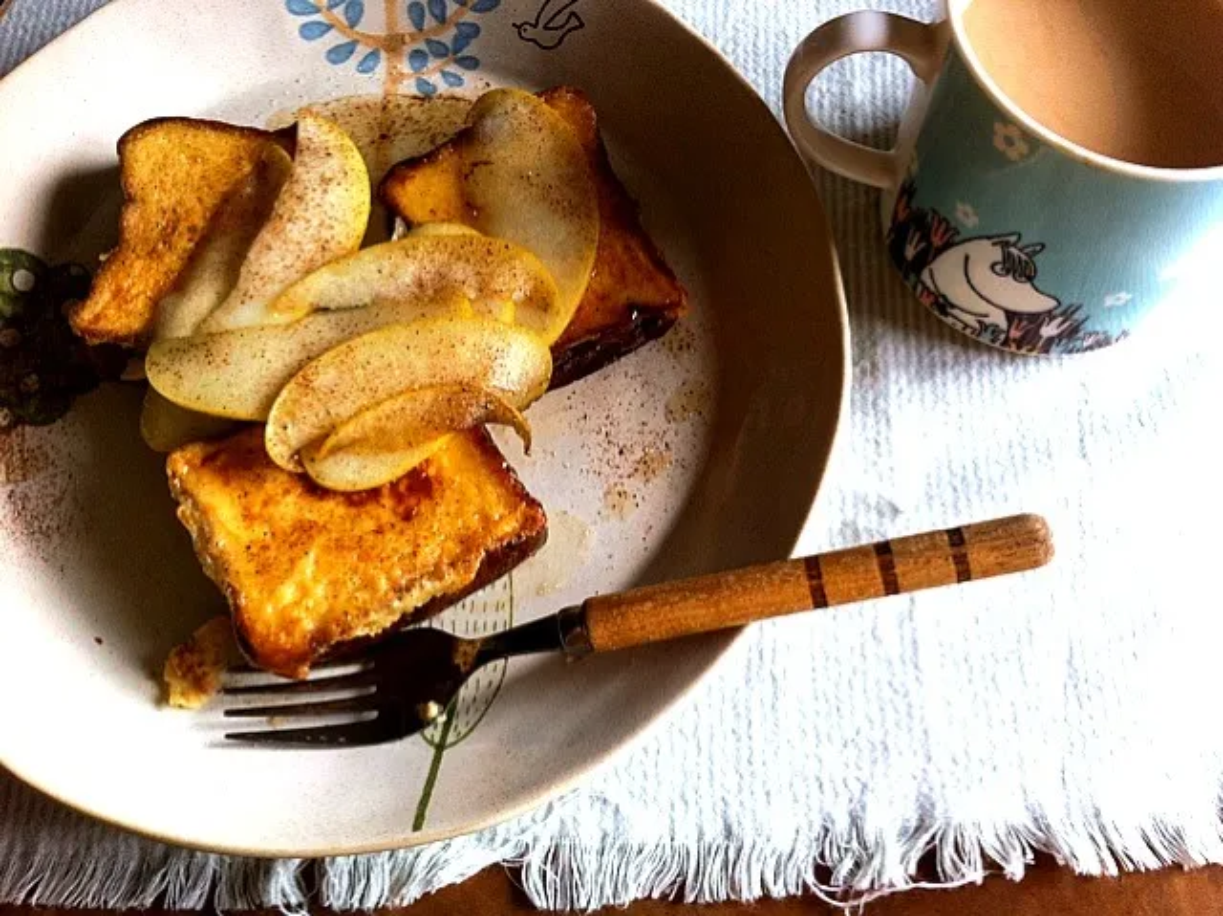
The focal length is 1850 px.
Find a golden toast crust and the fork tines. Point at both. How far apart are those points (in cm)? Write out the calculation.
Golden toast crust: pixel (346, 542), depth ≈ 41.8 cm
Fork tines: pixel (312, 708), depth ≈ 41.3 cm
Gap in the image plane ≈ 3.7 cm
Depth gap = 41.8 - 41.3 = 0.5 cm
Distance = √(gap in the image plane² + depth gap²) = √(3.7² + 0.5²) = 3.7 cm
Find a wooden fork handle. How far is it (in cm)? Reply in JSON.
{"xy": [816, 580], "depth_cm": 39.6}
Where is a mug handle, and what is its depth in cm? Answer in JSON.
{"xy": [836, 48], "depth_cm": 42.4}
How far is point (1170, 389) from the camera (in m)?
0.460
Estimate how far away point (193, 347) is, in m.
0.422
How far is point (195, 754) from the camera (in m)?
0.407
